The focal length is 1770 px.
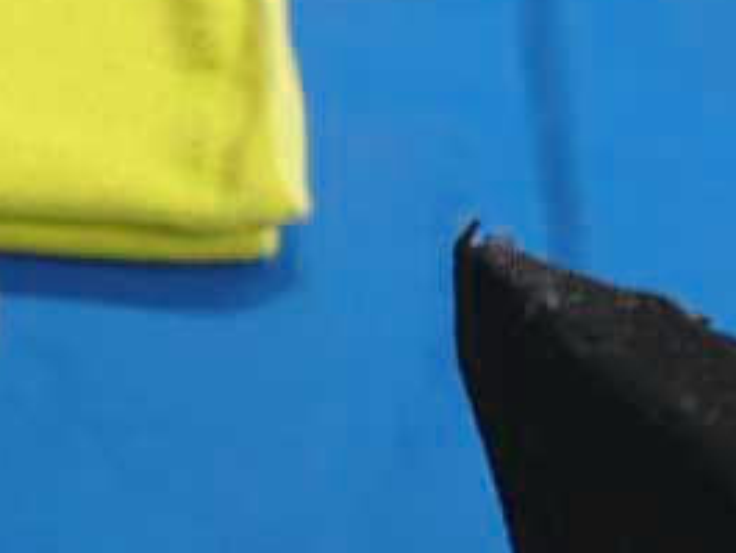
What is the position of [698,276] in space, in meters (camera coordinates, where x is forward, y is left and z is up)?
(0.465, -0.084, 0.000)

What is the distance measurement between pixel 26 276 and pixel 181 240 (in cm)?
3.9

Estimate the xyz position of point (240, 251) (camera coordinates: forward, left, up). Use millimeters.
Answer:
(434, 31, 6)

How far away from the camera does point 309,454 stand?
40.8 centimetres

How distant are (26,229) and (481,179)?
12.3cm

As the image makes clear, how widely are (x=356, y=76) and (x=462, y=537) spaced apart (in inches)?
5.80

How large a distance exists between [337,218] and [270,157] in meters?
0.029

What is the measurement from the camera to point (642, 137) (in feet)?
1.624

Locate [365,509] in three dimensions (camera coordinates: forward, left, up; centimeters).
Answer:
(40.1, 0.1, -5.2)

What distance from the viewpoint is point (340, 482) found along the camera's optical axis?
0.405m

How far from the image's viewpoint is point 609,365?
115mm

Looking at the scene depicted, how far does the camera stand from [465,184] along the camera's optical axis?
0.471m

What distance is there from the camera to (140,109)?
447 mm

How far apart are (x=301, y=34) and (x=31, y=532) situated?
179mm

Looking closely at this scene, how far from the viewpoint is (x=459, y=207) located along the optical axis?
46.6 centimetres

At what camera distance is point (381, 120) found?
48.2 centimetres

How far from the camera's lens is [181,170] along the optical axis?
1.424 feet

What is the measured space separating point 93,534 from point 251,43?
0.144m
